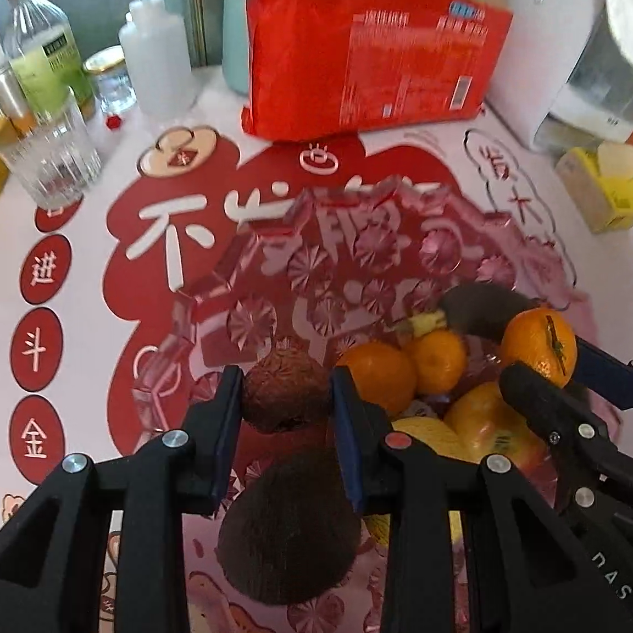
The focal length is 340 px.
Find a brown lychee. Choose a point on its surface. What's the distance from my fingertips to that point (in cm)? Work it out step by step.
Where the fingertips would meet: pixel (280, 379), depth ≈ 13.1 cm
Brown lychee: pixel (284, 393), depth ≈ 10.3 cm
Ahead = object depth − fingertip depth = 10.3 − 13.1 = -2.8 cm
Right of the fingertips ≈ 0.1 cm
Down from the fingertips ≈ -0.3 cm
Total distance = √(ahead² + right² + down²) = √((-2.8)² + 0.1² + (-0.3)²) = 2.8 cm
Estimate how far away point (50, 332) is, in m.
0.20
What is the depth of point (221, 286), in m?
0.15
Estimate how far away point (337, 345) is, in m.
0.20
